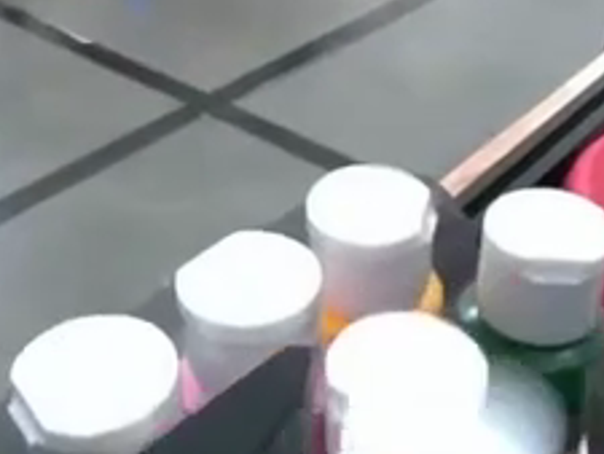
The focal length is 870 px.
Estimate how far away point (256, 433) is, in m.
0.081
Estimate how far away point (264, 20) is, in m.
2.542
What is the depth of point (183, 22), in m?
2.524
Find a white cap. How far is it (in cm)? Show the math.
Location: (546, 251)
Edge pixels: (537, 345), (554, 190)
Size in the image = √((554 − 537)² + (345 − 190)²) = 156 px
Real size ≈ 3.2 cm
Depth = focal length × real size ÷ size in the image = 870 × 3.2 ÷ 156 = 17.8 cm
